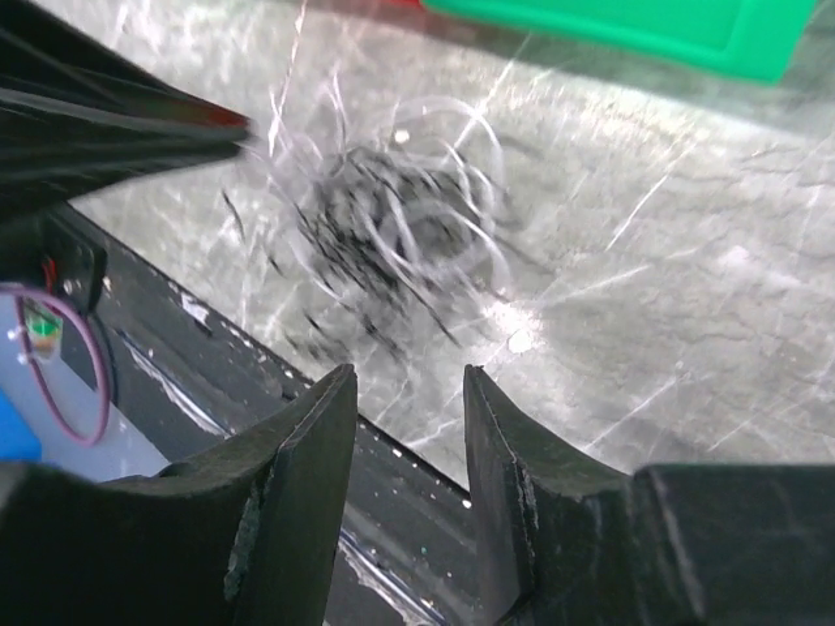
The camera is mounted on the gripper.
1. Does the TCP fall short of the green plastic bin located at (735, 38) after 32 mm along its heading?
yes
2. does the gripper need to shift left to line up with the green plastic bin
no
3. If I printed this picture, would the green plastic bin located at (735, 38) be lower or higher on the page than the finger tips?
higher
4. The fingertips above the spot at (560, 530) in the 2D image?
yes
